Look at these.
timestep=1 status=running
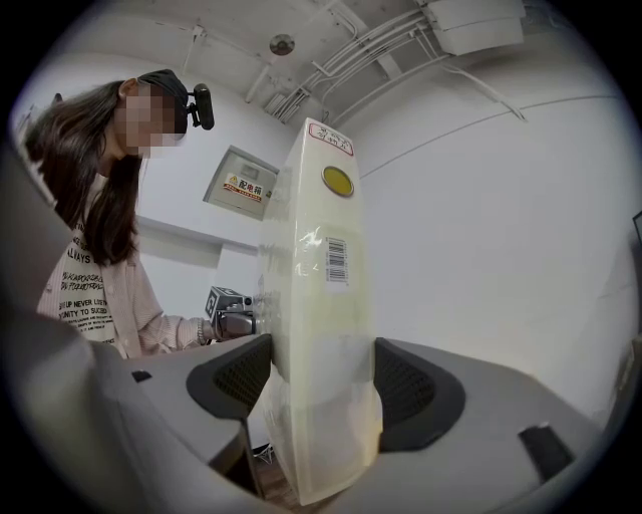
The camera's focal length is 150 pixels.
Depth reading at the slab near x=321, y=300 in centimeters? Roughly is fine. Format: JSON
{"value_cm": 9}

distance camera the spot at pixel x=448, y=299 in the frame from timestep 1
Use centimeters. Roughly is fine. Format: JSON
{"value_cm": 58}

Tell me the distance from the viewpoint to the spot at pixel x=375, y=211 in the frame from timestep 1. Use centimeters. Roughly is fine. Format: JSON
{"value_cm": 96}

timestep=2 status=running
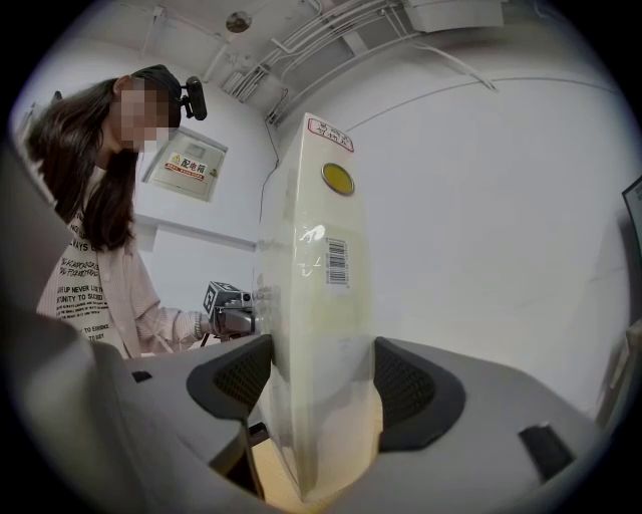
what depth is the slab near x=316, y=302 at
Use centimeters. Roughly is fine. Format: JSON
{"value_cm": 9}

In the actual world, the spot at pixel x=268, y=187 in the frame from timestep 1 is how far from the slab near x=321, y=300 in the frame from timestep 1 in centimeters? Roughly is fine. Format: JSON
{"value_cm": 115}

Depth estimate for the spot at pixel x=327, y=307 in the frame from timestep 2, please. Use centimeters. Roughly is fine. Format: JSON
{"value_cm": 9}

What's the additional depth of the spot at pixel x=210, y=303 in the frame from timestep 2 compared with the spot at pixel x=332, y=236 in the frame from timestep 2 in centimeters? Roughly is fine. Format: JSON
{"value_cm": 18}

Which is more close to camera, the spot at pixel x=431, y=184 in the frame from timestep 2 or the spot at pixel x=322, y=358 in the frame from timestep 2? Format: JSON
{"value": "spot at pixel x=322, y=358 in the frame from timestep 2"}

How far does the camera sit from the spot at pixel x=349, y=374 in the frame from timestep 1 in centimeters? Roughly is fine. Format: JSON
{"value_cm": 9}

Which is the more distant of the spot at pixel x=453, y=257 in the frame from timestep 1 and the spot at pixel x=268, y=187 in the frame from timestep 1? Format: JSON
{"value": "spot at pixel x=268, y=187 in the frame from timestep 1"}

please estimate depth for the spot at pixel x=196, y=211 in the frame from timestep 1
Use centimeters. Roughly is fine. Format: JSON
{"value_cm": 67}

